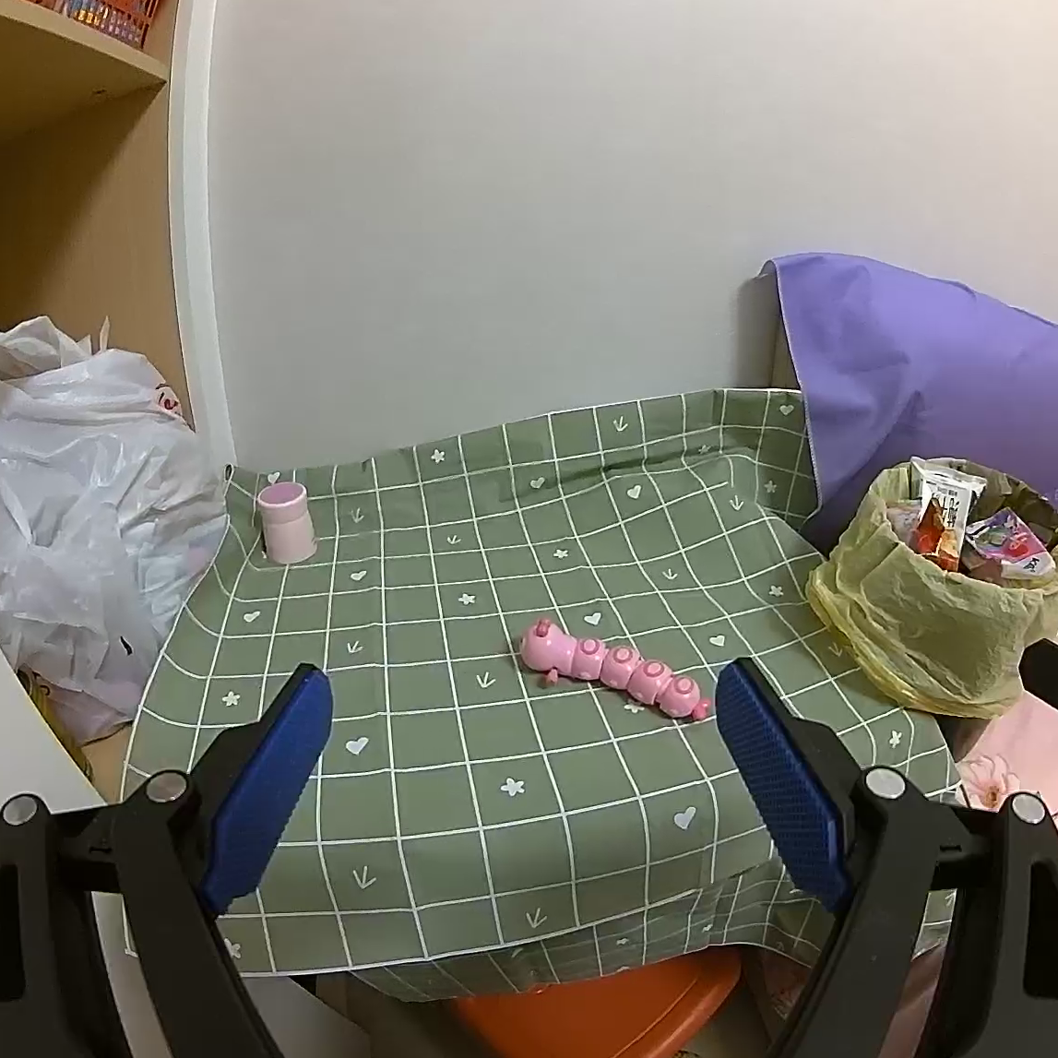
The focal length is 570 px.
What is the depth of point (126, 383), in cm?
37.3
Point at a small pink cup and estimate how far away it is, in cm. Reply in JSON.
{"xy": [285, 510], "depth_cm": 50.4}
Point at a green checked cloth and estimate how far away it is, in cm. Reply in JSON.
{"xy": [435, 602], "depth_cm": 48.2}
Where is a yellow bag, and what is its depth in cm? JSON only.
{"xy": [947, 621], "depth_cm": 32.4}
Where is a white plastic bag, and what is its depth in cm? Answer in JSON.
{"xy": [66, 510], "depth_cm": 28.3}
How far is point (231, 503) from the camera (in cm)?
51.6
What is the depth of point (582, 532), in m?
0.563
